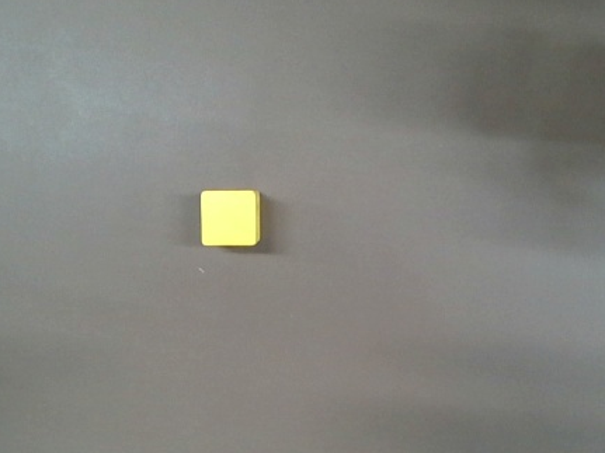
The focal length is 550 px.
**Measure the width of the block from the image. I need it in centimeters. A rough figure will do. Format: JSON**
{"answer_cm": 5}

